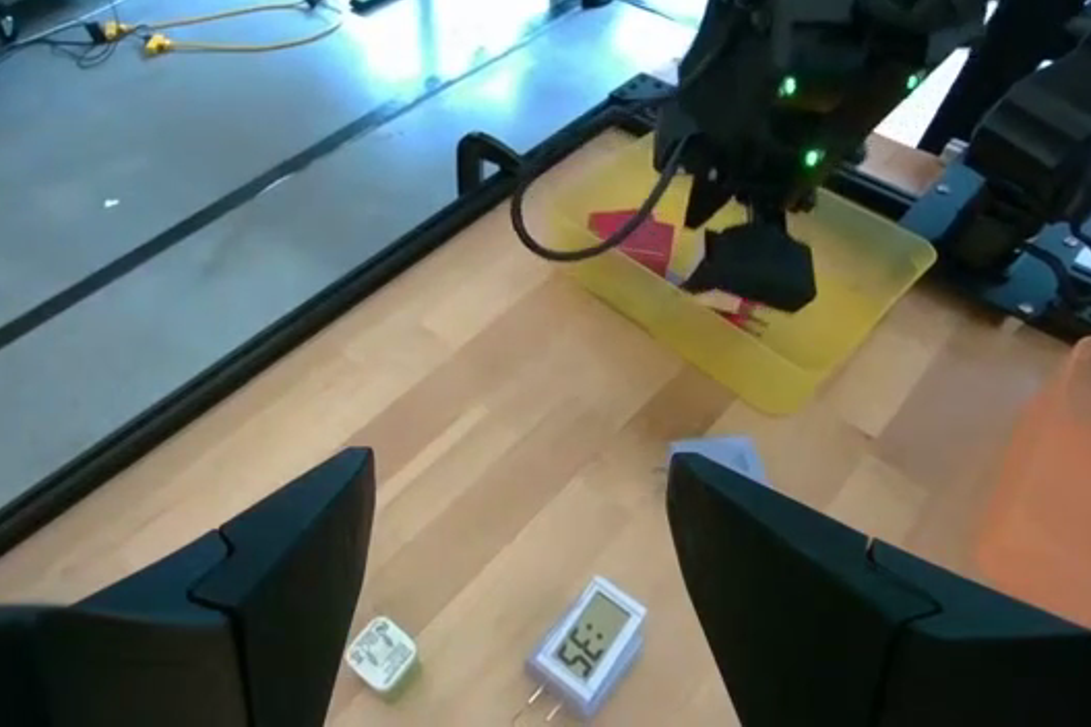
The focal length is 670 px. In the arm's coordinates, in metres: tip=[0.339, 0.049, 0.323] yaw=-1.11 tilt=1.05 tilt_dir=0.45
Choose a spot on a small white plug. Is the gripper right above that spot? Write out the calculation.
Small white plug: at (383, 649)
Going straight down, the gripper lands: below the picture
Error right in the picture ≈ -0.048 m
Error up in the picture ≈ 0.060 m
Picture right, in the arm's axes = (cos(yaw), sin(yaw)) = (cos(-1.11), sin(-1.11)) = (0.445, -0.896)
Picture up, in the arm's axes = (-sin(yaw), cos(yaw)) = (0.896, 0.445)
Move = error right × picture right + error up × picture up = -0.048 × (0.445, -0.896) + 0.060 × (0.896, 0.445) = (0.032, 0.070) m
Target = tip + move = (0.339, 0.049) + (0.032, 0.070) = (0.371, 0.119) m
Distance to move = √(0.032² + 0.070²) = 0.077 m
Lined up (within 0.02 m)? 0.077 ≥ 0.02, so no
